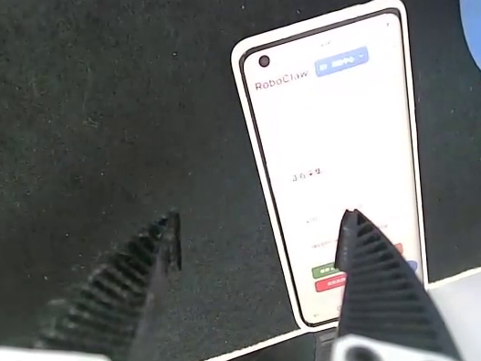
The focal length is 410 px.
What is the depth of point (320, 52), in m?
0.172
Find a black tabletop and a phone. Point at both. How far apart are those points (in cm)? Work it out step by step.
Black tabletop: at (71, 94), depth: about 17.6 cm
Phone: at (335, 156), depth: about 19.0 cm
Gap across the image: about 11.9 cm
Depth gap = 19.0 - 17.6 = 1.4 cm
Total distance = sqrt(gap across the image^2 + depth gap^2) = sqrt(11.9^2 + 1.4^2) = 12.0 cm
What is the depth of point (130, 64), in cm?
17.3
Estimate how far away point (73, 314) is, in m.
0.090
